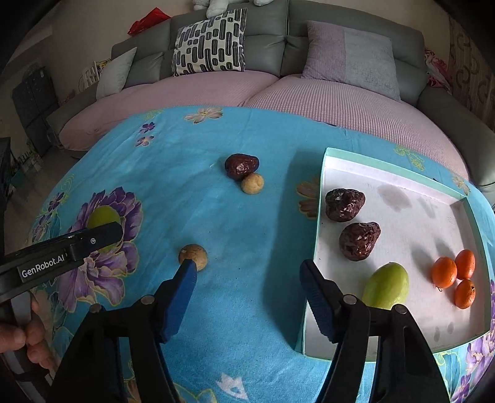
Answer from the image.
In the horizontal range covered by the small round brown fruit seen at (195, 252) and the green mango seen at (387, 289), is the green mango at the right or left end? Right.
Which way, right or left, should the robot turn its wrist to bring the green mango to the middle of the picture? Right.
